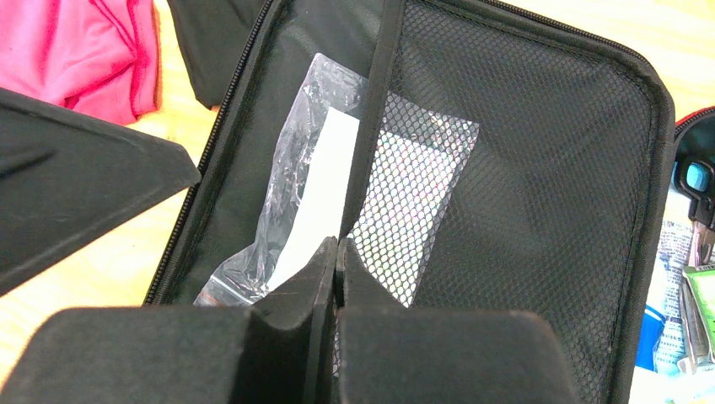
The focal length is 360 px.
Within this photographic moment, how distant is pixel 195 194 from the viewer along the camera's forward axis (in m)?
0.162

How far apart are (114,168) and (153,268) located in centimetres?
24.8

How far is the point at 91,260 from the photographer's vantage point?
31.6 centimetres

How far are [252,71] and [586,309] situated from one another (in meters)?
0.195

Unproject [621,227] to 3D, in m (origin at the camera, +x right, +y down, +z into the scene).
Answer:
(0.133, 0.014, 0.179)

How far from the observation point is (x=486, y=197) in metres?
0.174

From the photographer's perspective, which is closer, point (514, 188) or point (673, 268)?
point (514, 188)

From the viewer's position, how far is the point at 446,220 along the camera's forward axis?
0.554ft

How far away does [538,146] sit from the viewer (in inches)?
7.20

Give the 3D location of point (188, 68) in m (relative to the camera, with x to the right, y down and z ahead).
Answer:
(-0.149, -0.119, 0.324)

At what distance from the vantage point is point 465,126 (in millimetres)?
180

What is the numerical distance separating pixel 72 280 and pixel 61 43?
0.220 metres

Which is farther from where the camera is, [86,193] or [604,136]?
[604,136]

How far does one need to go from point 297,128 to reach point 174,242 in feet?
0.246

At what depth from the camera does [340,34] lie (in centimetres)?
18.1

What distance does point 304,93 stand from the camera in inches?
6.76

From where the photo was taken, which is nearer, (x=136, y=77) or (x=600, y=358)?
(x=600, y=358)
